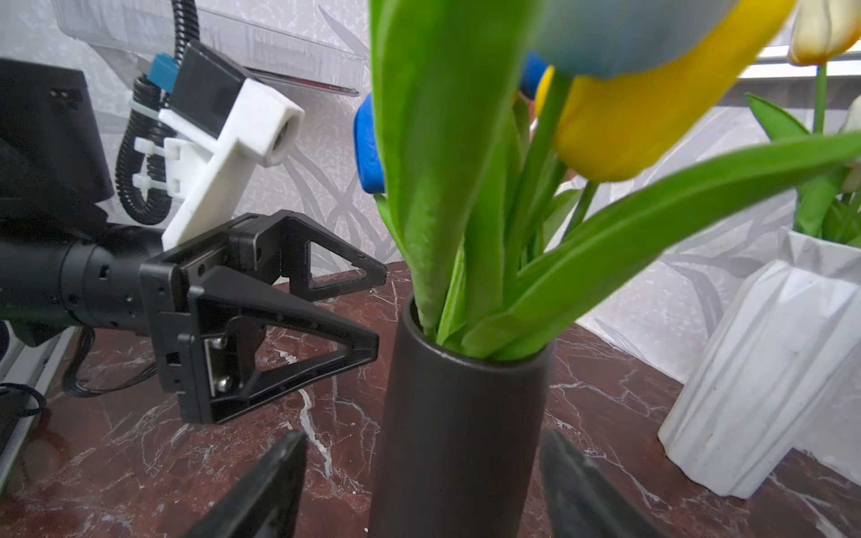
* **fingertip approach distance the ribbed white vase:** 13 cm.
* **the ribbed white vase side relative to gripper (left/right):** Right.
